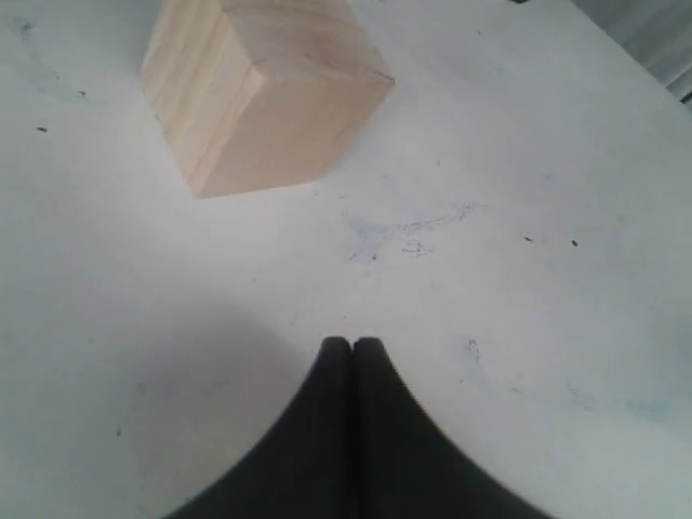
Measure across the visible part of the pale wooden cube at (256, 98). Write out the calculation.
Real size ≈ 9.1 cm
Edge pixels: (148, 98), (384, 98)
Apparent size = 384 - 148 = 236 px
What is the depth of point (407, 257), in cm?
23.5
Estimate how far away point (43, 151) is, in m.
0.18
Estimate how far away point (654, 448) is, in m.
0.24
